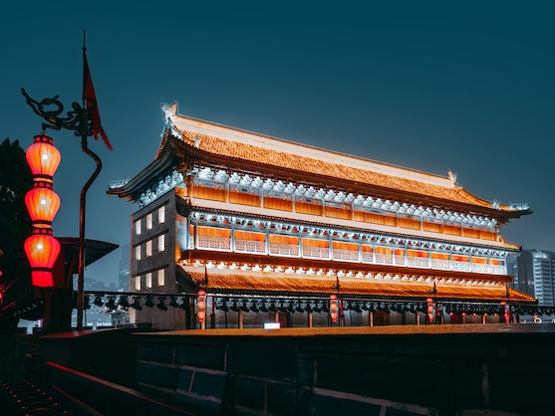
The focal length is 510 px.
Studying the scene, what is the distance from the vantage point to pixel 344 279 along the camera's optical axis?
117ft

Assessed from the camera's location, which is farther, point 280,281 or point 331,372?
point 280,281

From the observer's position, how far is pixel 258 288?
97.7 ft

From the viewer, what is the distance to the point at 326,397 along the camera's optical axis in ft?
8.26

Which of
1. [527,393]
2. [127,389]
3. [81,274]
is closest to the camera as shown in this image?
[527,393]

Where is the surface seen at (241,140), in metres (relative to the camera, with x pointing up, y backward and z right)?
(5.00, -37.71, -2.67)

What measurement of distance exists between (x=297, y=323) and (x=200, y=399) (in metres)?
30.5

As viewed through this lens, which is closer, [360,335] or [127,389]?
[360,335]

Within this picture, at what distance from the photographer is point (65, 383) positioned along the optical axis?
6.93 m

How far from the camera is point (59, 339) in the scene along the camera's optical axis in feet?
25.2

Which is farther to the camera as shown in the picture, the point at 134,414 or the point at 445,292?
the point at 445,292

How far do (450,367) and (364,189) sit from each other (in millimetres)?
36852

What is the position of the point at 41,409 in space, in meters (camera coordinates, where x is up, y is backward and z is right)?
(-2.24, -5.61, -2.63)

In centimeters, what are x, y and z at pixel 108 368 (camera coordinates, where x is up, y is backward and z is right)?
(-233, -730, -245)

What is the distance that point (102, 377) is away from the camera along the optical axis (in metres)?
7.19

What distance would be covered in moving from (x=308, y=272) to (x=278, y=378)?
103ft

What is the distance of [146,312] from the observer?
107 feet

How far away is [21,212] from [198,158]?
10186 millimetres

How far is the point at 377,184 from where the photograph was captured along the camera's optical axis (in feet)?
133

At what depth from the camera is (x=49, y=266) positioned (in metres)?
11.8

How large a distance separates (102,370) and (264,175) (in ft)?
88.2

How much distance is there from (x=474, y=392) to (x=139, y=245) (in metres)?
35.7

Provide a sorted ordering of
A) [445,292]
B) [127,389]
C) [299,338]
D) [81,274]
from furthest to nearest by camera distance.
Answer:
[445,292], [81,274], [127,389], [299,338]
